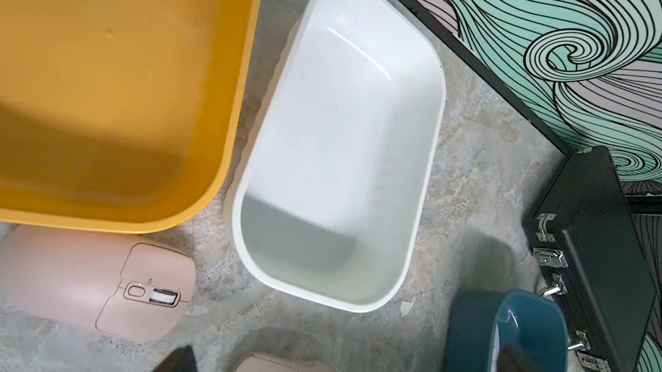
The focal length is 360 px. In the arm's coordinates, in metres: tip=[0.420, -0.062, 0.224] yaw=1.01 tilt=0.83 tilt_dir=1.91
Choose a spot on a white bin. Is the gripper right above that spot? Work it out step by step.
White bin: pixel (328, 188)
Where the gripper would land: (191, 268)
Error right in the image ≈ 0.124 m
Error up in the image ≈ 0.057 m
Image right, in the arm's axes = (cos(yaw), sin(yaw)) = (cos(1.01), sin(1.01)) = (0.532, 0.847)
Image up, in the arm's axes = (-sin(yaw), cos(yaw)) = (-0.847, 0.532)
Move = error right · image right + error up · image up = 0.124 · (0.532, 0.847) + 0.057 · (-0.847, 0.532) = (0.018, 0.135) m
Target = tip + move = (0.420, -0.062) + (0.018, 0.135) = (0.438, 0.073) m
Length of the move = √(0.018² + 0.135²) = 0.136 m
Lined up (within 0.02 m)? 0.136 ≥ 0.02, so no
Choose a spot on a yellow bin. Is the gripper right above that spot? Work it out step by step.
Yellow bin: pixel (48, 40)
Where the gripper would land: (191, 268)
Error right in the image ≈ -0.093 m
Error up in the image ≈ 0.141 m
Image right, in the arm's axes = (cos(yaw), sin(yaw)) = (cos(1.01), sin(1.01)) = (0.532, 0.847)
Image up, in the arm's axes = (-sin(yaw), cos(yaw)) = (-0.847, 0.532)
Move = error right · image right + error up · image up = -0.093 · (0.532, 0.847) + 0.141 · (-0.847, 0.532) = (-0.169, -0.004) m
Target = tip + move = (0.420, -0.062) + (-0.169, -0.004) = (0.251, -0.066) m
Length of the move = √((-0.169)² + (-0.004)²) = 0.169 m
Lined up (within 0.02 m)? 0.169 ≥ 0.02, so no
